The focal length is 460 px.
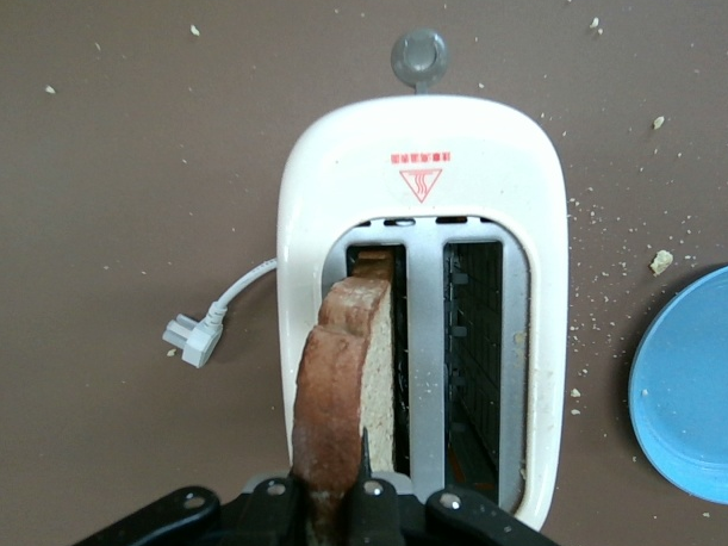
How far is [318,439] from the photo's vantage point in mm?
122

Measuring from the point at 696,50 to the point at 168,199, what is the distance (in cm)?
40.3

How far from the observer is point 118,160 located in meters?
0.342

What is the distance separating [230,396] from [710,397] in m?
0.387

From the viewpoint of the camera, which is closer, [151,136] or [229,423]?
[151,136]

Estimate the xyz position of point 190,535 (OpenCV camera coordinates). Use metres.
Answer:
(-0.039, 0.059, 0.103)

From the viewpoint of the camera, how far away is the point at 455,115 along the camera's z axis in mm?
187

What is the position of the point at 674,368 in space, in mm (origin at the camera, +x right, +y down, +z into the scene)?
(248, 76, 363)

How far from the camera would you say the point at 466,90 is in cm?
33.8

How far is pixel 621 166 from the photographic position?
0.346 meters

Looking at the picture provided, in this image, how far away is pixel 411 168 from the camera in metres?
0.186

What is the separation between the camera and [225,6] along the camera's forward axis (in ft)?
1.075

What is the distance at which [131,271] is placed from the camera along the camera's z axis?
0.354 meters

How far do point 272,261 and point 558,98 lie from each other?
24.4cm

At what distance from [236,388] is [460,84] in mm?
289

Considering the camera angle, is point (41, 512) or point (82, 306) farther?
point (41, 512)

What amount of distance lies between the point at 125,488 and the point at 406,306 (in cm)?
32.7

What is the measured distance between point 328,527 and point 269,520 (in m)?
0.024

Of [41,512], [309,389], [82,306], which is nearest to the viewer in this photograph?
[309,389]

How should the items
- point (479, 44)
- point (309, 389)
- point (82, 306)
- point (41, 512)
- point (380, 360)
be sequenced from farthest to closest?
point (41, 512), point (82, 306), point (479, 44), point (380, 360), point (309, 389)

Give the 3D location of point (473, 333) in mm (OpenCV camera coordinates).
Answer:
(53, 29, 221)

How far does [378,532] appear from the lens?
92 millimetres

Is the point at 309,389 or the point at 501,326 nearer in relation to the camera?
the point at 309,389
